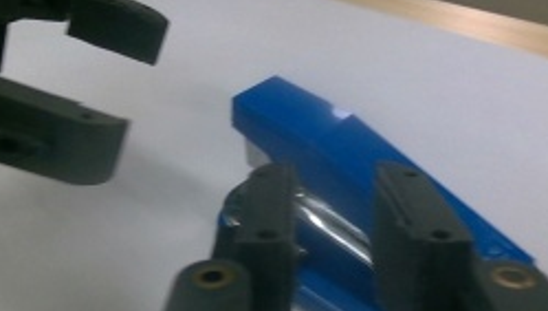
Q1. Would the point at column 137, row 188 be farther from the viewpoint than the blue stapler at column 309, row 135?
A1. yes

Q2. Looking at this photo, what's the depth of the point at column 67, row 9?
A2. 19.8cm

Q3. Tell me how far into the scene the point at column 399, row 73 sits, measured from the camera.
A3. 29.5cm

Q4. What's the depth to the point at column 307, row 301?
A4. 16.3cm

